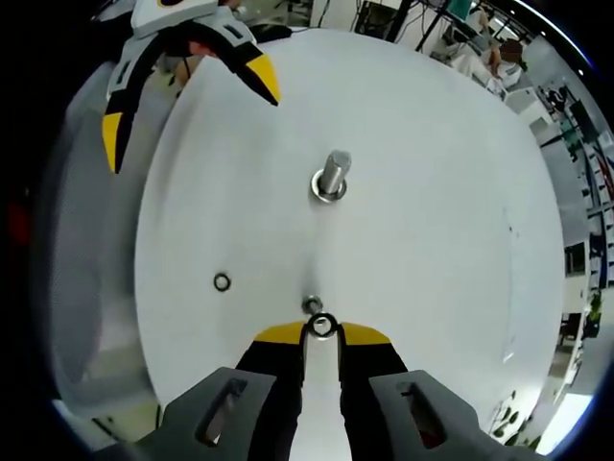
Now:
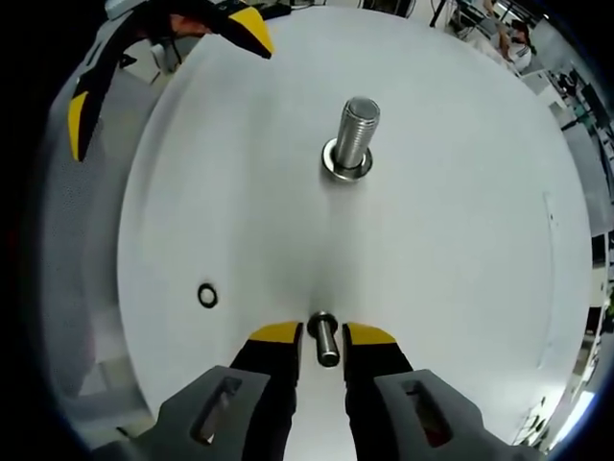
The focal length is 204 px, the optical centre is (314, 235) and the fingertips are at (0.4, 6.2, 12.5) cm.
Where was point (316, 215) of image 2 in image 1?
[305, 226]
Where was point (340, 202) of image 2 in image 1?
[323, 218]
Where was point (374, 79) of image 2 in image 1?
[359, 105]
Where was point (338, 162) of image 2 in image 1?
[322, 189]
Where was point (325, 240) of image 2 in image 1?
[312, 245]
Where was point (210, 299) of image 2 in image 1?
[224, 284]
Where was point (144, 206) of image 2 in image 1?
[162, 209]
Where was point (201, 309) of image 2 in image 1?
[216, 293]
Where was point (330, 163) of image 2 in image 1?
[316, 189]
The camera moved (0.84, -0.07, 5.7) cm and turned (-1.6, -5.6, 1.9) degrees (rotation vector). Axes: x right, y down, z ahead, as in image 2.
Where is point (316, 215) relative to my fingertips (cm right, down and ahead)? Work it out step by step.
Match in image 1: (305, 226)
Lens distortion: small
Corrected for the turn = (305, 226) rotated by (1.6, 5.6, -1.9) degrees = (325, 220)
Parallax in x = 325 - 316 = 9 px, too small to triangulate
Depth ≈ 14.3 cm
Right of the camera = (x - centre x) * depth / focal length = (316 - 314) * 14.3 / 204 = 0.1 cm
Down from the camera = (y - centre y) * depth / focal length = (215 - 235) * 14.3 / 204 = -1.4 cm
Offset = (right, down, depth) - fingertips = (0.1, -1.4, 14.3) - (0.4, 6.2, 12.5) = (-0.3, -7.6, 1.8) cm
Between the fingers? no
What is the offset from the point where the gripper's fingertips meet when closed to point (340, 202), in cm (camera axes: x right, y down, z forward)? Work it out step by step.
Match in image 1: (323, 218)
Lens distortion: small
Corrected for the turn = (323, 218) rotated by (1.6, 5.6, -1.9) degrees = (343, 211)
Parallax in y = 211 - 202 = 9 px, too small to triangulate
Depth ≈ 14.5 cm
Right of the camera = (x - centre x) * depth / focal length = (340 - 314) * 14.5 / 204 = 1.8 cm
Down from the camera = (y - centre y) * depth / focal length = (202 - 235) * 14.5 / 204 = -2.3 cm
Offset = (right, down, depth) - fingertips = (1.8, -2.3, 14.5) - (0.4, 6.2, 12.5) = (1.4, -8.5, 2.0) cm
Between the fingers? no
